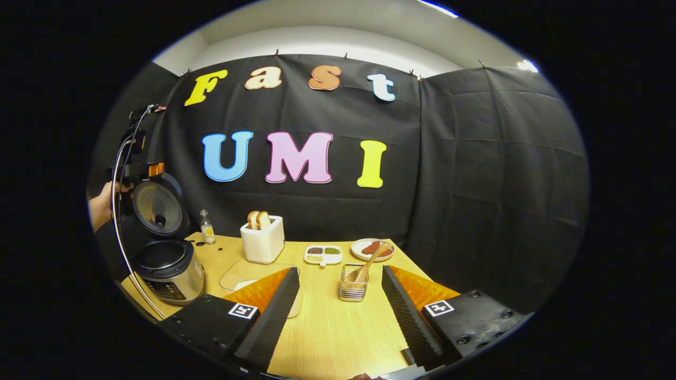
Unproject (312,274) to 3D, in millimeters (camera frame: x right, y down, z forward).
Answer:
(-93, 329, 547)

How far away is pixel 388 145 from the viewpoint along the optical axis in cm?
99.8

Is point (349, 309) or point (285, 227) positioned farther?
point (285, 227)

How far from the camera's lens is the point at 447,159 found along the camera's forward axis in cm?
93.1

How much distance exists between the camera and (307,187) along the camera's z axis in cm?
90.4

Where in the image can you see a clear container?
(253, 279)

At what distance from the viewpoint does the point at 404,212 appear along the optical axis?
1.090 m

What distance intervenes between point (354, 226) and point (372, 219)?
12.2 centimetres

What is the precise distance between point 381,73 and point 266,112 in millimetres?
890

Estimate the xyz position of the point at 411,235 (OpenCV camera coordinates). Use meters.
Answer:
(0.521, 0.333, 1.093)

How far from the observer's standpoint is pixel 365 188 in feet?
3.258

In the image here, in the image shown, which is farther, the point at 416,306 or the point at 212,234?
the point at 212,234

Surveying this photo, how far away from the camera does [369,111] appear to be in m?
0.933

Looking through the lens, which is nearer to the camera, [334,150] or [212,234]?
[212,234]

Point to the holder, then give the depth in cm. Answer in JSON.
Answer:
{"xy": [353, 290], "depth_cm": 40.3}

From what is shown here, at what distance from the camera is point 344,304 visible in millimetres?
390

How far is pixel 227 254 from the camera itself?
0.603m

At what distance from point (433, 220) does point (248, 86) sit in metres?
1.530

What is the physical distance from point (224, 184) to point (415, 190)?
121.9 centimetres
